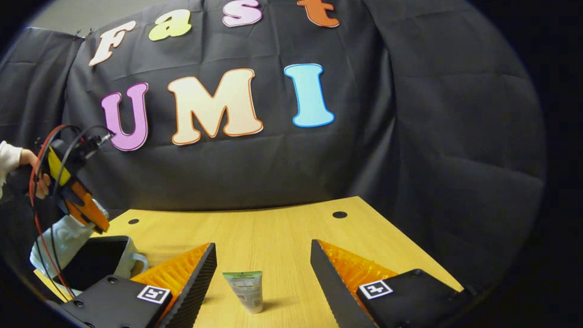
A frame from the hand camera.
Camera-to-small tube located at 247,290 range in mm? Roughly is fine.
=> 224
Compute the depth of the point at 374,156 in camera coordinates. (in mm) Roughly is fine.
=> 846
Work out how far the point at 317,190 is from the camera's viewpoint. (in mm) Roughly is fine.
=> 813
In this picture, how far from the camera is the point at 286,202 in mm? Roughly is fine.
=> 798
Tell me the distance between the camera and the point at 274,215. (in mm) Roughly is fine.
=> 723
